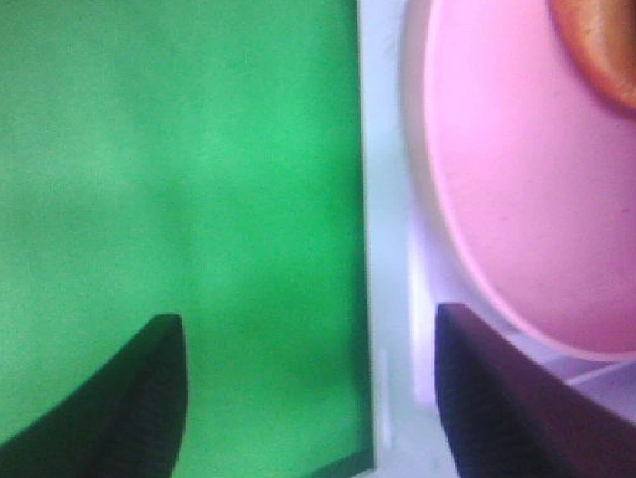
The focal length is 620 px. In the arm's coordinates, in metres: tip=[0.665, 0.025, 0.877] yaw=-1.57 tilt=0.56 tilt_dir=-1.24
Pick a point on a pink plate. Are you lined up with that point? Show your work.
Pink plate: at (527, 186)
Spot straight below the gripper: (131, 225)
Error right in the picture ≈ 0.129 m
Error up in the picture ≈ 0.012 m
Picture right, in the arm's axes = (cos(yaw), sin(yaw)) = (cos(-1.57), sin(-1.57)) = (0.001, -1.000)
Picture up, in the arm's axes = (-sin(yaw), cos(yaw)) = (1.000, 0.001)
Move = error right × picture right + error up × picture up = 0.129 × (0.001, -1.000) + 0.012 × (1.000, 0.001) = (0.012, -0.129) m
Target = tip + move = (0.665, 0.025) + (0.012, -0.129) = (0.677, -0.104) m
Length of the move = √(0.012² + (-0.129)²) = 0.130 m
Lined up (within 0.02 m)? 0.130 ≥ 0.02, so no
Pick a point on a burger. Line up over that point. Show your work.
Burger: at (614, 13)
Spot straight below the gripper: (131, 225)
Error right in the picture ≈ 0.144 m
Error up in the picture ≈ 0.073 m
Picture right, in the arm's axes = (cos(yaw), sin(yaw)) = (cos(-1.57), sin(-1.57)) = (0.001, -1.000)
Picture up, in the arm's axes = (-sin(yaw), cos(yaw)) = (1.000, 0.001)
Move = error right × picture right + error up × picture up = 0.144 × (0.001, -1.000) + 0.073 × (1.000, 0.001) = (0.073, -0.144) m
Target = tip + move = (0.665, 0.025) + (0.073, -0.144) = (0.738, -0.119) m
Length of the move = √(0.073² + (-0.144)²) = 0.161 m
Lined up before the move (within 0.02 m)? 0.161 ≥ 0.02, so no
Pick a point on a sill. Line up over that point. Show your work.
Sill: at (384, 224)
Spot straight below the gripper: (131, 225)
Error right in the picture ≈ 0.080 m
Error up in the picture ≈ -0.001 m
Picture right, in the arm's axes = (cos(yaw), sin(yaw)) = (cos(-1.57), sin(-1.57)) = (0.001, -1.000)
Picture up, in the arm's axes = (-sin(yaw), cos(yaw)) = (1.000, 0.001)
Move = error right × picture right + error up × picture up = 0.080 × (0.001, -1.000) + (-0.001) × (1.000, 0.001) = (-0.001, -0.080) m
Target = tip + move = (0.665, 0.025) + (-0.001, -0.080) = (0.664, -0.055) m
Length of the move = √((-0.001)² + (-0.080)²) = 0.080 m
Lined up before the move (within 0.02 m)? 0.080 ≥ 0.02, so no
